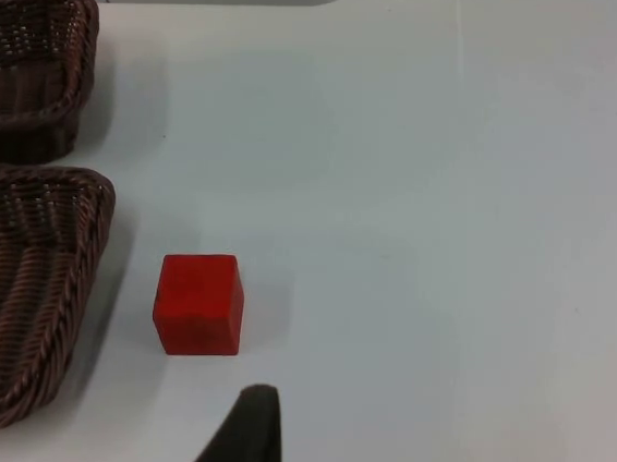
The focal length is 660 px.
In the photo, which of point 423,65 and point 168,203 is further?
point 423,65

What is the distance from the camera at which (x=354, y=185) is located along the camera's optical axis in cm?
54.4

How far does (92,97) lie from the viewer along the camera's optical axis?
633mm

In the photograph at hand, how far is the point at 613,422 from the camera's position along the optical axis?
1.323 feet

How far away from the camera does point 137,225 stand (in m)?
0.53

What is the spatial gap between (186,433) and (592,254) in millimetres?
312

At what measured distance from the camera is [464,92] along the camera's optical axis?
61.6 cm

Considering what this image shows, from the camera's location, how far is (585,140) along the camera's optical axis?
567 millimetres

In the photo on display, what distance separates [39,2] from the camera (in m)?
0.62

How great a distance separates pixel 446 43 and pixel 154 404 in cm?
45.1

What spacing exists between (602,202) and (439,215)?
126 millimetres

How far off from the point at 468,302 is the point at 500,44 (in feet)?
1.04

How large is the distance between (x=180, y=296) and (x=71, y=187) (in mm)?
123

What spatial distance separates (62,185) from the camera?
1.547 ft

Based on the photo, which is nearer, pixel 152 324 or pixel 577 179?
pixel 152 324

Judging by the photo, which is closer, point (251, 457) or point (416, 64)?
point (251, 457)

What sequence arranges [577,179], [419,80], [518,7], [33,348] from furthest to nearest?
[518,7], [419,80], [577,179], [33,348]

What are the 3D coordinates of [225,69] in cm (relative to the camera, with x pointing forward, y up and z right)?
(65.5, 15.8, -8.1)

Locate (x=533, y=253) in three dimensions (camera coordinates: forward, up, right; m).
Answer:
(0.491, -0.017, 0.165)

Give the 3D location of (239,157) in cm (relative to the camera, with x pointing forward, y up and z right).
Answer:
(57.1, 6.3, -5.9)

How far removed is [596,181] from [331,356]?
26.5 cm

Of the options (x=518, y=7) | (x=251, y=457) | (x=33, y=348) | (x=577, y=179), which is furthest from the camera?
(x=518, y=7)

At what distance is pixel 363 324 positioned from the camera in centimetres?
45.6
